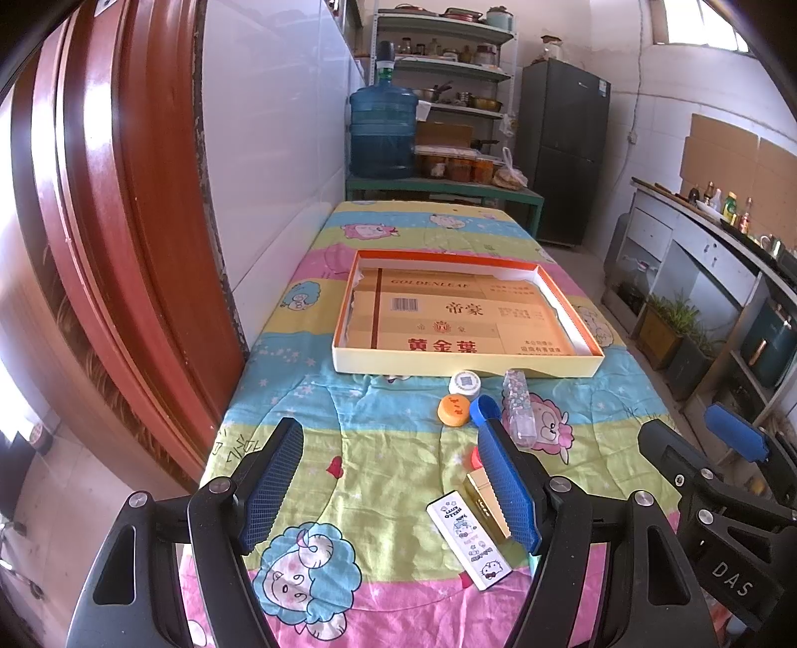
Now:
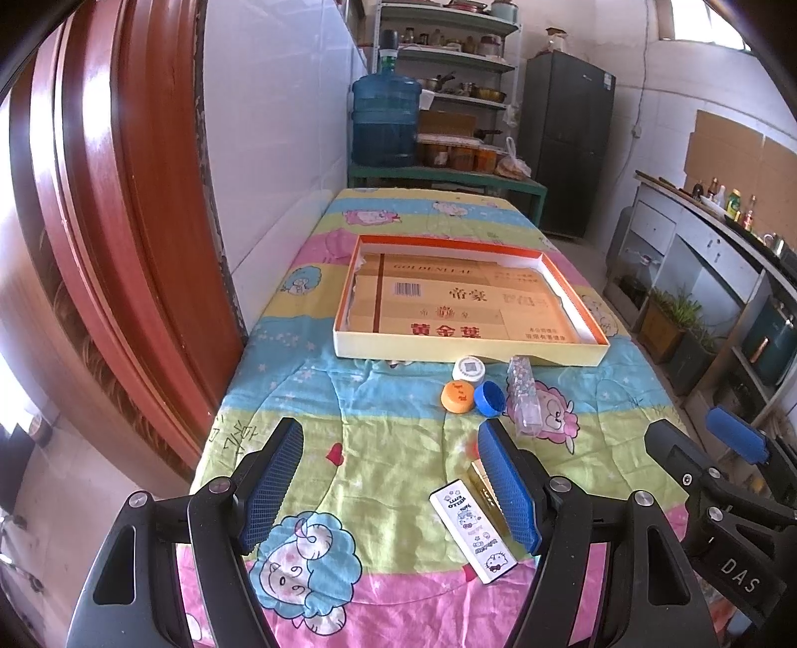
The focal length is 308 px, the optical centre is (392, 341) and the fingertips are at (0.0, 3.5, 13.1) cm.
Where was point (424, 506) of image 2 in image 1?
[422, 516]
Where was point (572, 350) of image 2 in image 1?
[567, 362]
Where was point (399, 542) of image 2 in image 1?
[397, 551]
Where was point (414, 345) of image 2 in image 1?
[411, 360]
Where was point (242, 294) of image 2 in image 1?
[243, 310]
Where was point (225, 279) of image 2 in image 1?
[226, 296]
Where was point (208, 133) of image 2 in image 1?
[207, 153]
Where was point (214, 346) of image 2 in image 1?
[216, 361]
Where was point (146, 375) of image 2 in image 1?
[149, 387]
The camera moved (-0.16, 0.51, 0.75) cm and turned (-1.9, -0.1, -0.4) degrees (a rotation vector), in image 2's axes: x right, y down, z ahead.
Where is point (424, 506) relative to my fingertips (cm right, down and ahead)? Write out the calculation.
In image 1: (422, 516)
Lens distortion: too large to triangulate
Depth by eye ~ 19.3 cm
Right of the camera ~ 2.2 cm
Down from the camera ~ 11.5 cm
Offset = (right, down, depth) - fingertips = (2.2, 11.5, 19.3) - (0.0, 3.5, 13.1) = (2.2, 8.0, 6.2) cm
Would closing now pinch that exact spot? no
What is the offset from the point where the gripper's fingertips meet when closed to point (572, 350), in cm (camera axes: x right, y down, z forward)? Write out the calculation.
In image 1: (567, 362)
Lens distortion: too large to triangulate
Depth by eye ~ 28.5 cm
Right of the camera ~ 18.9 cm
Down from the camera ~ 0.9 cm
Offset = (right, down, depth) - fingertips = (18.9, 0.9, 28.5) - (0.0, 3.5, 13.1) = (18.9, -2.6, 15.4) cm
Would closing now pinch that exact spot? no
